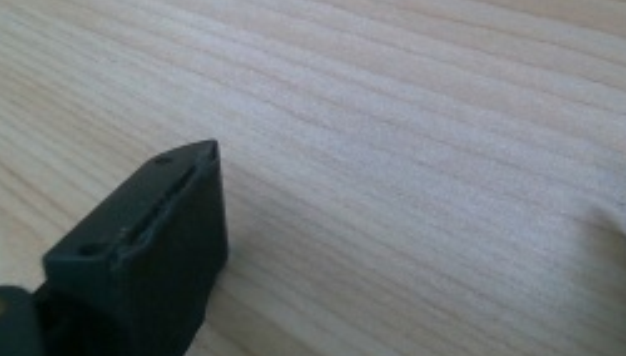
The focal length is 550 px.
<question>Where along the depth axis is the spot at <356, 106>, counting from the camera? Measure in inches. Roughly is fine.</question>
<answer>Estimated at 5 in.</answer>
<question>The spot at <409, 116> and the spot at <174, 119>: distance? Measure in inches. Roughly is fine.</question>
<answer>roughly 2 in</answer>
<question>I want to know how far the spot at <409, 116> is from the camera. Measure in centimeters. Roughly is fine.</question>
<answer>About 12 cm.</answer>
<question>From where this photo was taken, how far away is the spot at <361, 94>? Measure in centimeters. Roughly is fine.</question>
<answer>It's roughly 12 cm from the lens.</answer>
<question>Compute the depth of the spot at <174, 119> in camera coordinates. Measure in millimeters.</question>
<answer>Roughly 121 mm from the viewpoint.</answer>
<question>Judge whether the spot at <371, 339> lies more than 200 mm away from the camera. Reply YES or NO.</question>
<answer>NO</answer>
